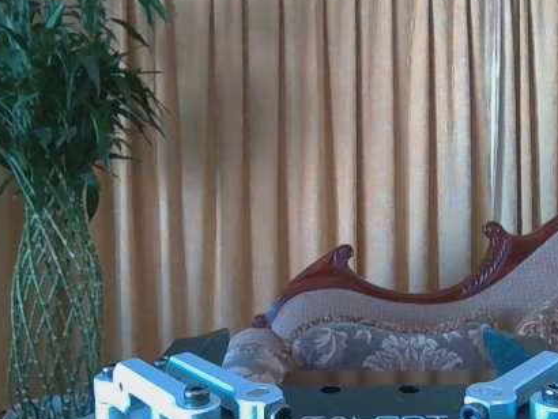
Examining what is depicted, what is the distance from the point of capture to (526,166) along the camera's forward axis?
2.413 meters

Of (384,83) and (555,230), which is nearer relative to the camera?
(555,230)

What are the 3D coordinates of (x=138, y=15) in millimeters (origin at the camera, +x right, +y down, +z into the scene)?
(-650, -903, 2568)

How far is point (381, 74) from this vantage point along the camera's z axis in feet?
8.064

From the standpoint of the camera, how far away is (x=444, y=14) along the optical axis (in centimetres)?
242.5

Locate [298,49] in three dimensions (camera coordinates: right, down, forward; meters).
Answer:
(0.095, -0.747, 2.512)

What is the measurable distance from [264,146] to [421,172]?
0.741m

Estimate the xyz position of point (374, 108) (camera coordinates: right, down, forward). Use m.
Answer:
(0.447, -0.471, 2.465)

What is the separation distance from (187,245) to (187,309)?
305 mm

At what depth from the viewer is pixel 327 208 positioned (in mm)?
2521

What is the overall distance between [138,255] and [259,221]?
23.41 inches

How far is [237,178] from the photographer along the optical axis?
100.92 inches

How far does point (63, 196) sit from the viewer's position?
1.931 metres

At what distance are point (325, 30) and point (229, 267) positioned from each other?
47.45 inches

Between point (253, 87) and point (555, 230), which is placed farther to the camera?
point (253, 87)

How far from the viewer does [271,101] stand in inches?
99.70

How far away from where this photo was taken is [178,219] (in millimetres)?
2585

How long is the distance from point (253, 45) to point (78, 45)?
2.768 ft

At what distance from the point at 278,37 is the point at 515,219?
1396 mm

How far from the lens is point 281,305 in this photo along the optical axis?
198.5 centimetres
